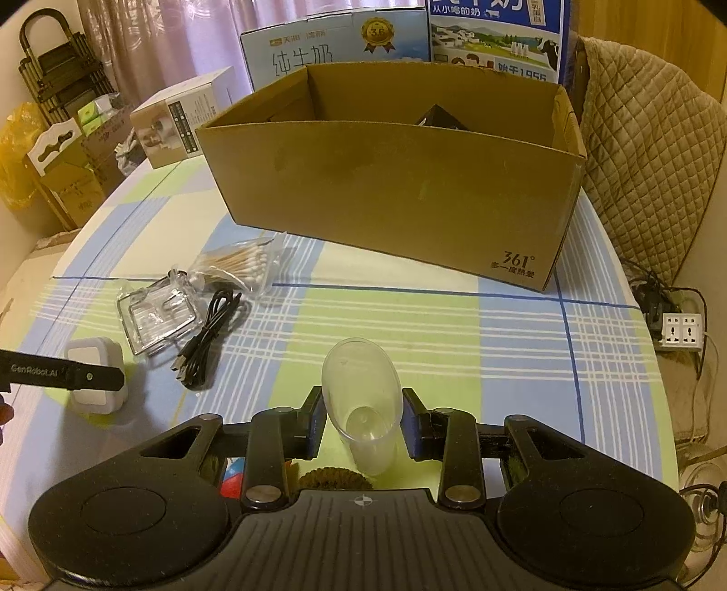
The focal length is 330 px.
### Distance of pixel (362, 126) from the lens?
21 cm

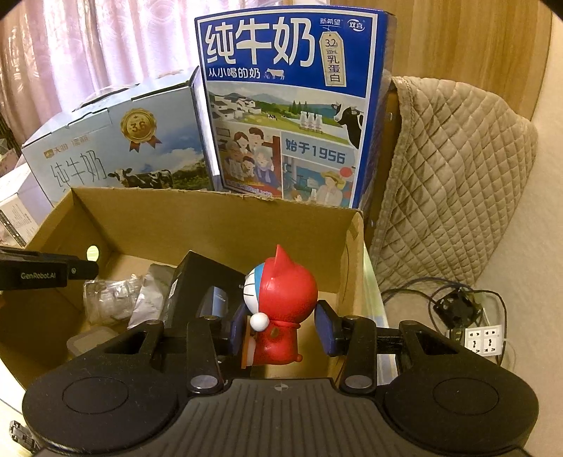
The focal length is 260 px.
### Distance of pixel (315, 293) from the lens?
14 cm

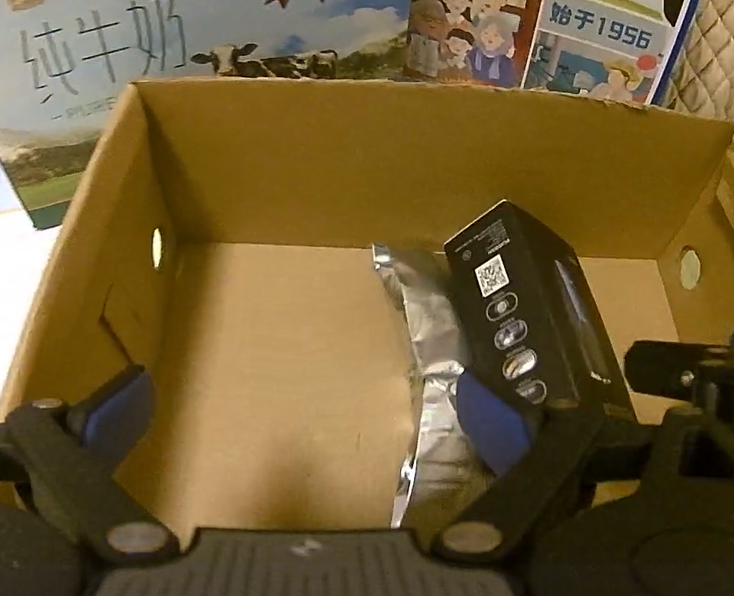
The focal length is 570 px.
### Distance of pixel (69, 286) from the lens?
19 cm

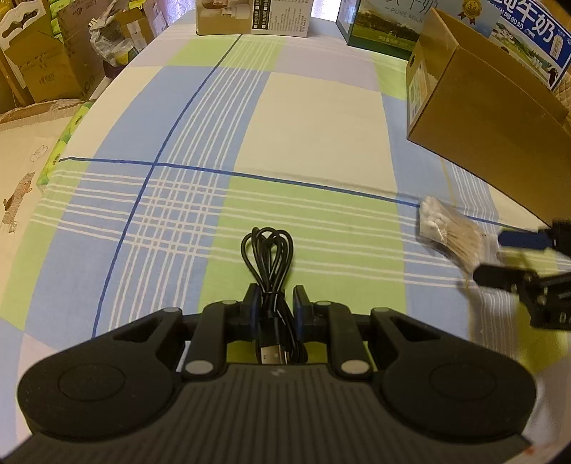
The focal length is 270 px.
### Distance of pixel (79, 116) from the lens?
49 cm

